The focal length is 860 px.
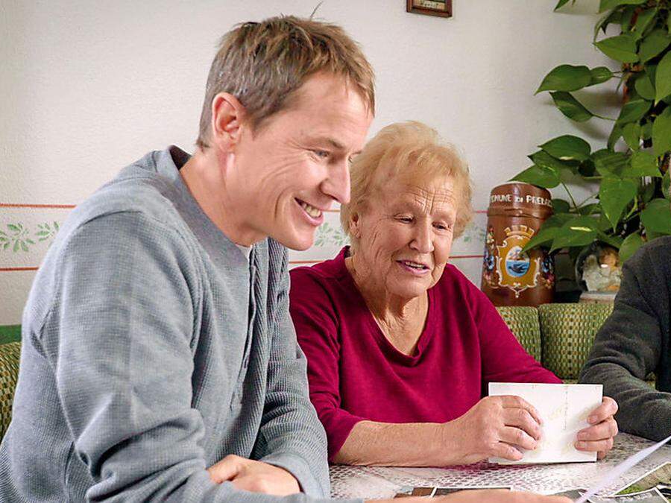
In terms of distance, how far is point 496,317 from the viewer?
1.96 meters

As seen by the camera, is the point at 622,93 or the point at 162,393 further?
the point at 622,93

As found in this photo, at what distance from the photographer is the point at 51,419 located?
100 cm

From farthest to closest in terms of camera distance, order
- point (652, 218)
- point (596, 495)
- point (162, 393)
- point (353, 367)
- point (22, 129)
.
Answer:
point (652, 218) > point (22, 129) > point (353, 367) > point (596, 495) > point (162, 393)

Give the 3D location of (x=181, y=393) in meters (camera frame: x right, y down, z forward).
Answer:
(-0.17, 0.15, 0.93)

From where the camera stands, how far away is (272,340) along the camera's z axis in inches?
52.9

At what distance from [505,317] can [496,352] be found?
1.76 feet

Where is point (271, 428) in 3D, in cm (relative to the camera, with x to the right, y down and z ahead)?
(-10, 27, 129)

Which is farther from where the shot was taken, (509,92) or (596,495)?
(509,92)

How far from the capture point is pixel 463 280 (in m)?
1.96

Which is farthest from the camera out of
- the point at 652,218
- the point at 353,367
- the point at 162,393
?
the point at 652,218

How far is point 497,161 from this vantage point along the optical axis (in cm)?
325

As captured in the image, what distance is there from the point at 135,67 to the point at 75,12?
8.9 inches

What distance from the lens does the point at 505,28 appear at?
325cm

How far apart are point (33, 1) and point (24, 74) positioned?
0.21 metres

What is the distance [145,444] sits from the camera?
883 mm

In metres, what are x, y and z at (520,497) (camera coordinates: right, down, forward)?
(0.20, 0.27, 0.92)

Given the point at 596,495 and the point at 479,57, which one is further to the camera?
the point at 479,57

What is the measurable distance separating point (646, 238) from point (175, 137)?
168 cm

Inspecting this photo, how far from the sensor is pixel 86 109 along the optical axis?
258 cm

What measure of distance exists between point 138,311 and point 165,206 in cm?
17

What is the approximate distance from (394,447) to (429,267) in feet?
1.53

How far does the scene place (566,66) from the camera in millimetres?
3178
